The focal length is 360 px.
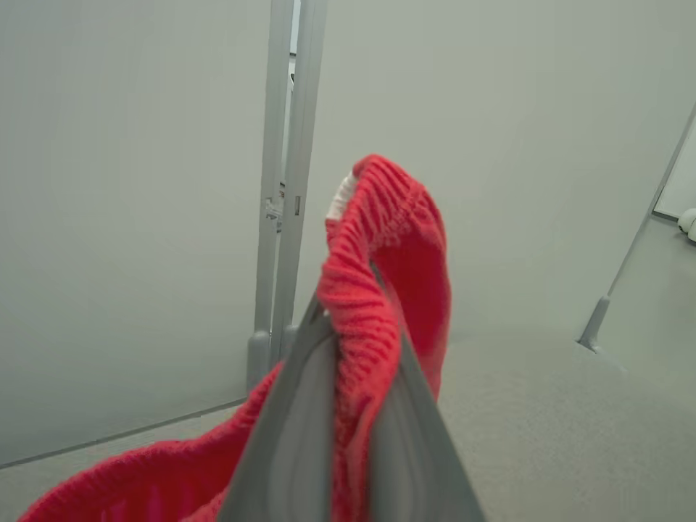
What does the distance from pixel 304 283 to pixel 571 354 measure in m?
0.455

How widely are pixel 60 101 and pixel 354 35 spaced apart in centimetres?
39.4

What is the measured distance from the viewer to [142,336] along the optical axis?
0.555 m

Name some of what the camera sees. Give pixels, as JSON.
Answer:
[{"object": "red garment", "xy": [383, 240]}]

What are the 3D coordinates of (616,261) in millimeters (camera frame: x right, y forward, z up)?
(778, 1023, -1)

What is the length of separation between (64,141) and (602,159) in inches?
40.46

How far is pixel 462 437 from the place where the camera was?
1.189ft

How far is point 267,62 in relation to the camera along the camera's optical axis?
18.65 inches

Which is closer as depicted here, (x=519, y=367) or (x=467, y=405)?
(x=467, y=405)

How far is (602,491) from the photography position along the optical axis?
1.080 ft

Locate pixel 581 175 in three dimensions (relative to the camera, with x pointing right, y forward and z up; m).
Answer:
(0.541, 0.815, 0.198)

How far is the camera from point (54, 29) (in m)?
0.350

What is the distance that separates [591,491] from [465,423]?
122mm

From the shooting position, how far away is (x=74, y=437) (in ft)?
1.877

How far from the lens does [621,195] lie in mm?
903

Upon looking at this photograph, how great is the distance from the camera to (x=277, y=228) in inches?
23.44

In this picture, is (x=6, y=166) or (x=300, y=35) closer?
(x=6, y=166)

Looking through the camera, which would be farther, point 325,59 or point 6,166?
point 325,59
